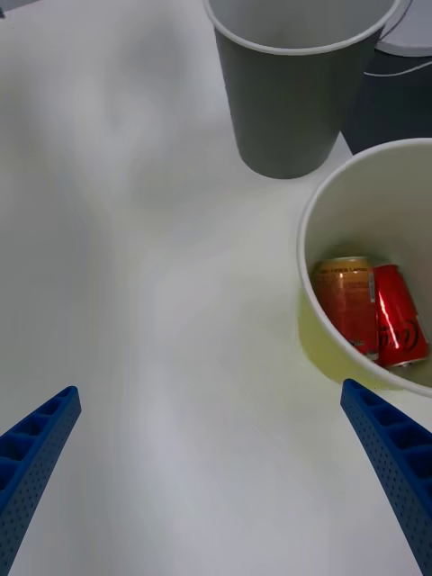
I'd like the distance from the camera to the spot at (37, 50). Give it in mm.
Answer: The spot at (37, 50) sits about 744mm away.
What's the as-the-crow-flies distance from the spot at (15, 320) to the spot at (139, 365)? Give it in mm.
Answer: The distance is about 204mm.
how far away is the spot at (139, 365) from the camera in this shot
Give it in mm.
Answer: About 485mm.
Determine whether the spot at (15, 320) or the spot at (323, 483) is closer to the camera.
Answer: The spot at (323, 483) is closer to the camera.
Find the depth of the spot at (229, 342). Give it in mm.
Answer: Looks like 486mm.
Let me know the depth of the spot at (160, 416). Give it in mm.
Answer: Looks like 460mm.
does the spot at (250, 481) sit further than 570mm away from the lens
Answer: no
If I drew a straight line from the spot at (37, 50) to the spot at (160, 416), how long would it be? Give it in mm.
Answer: Looks like 793mm.
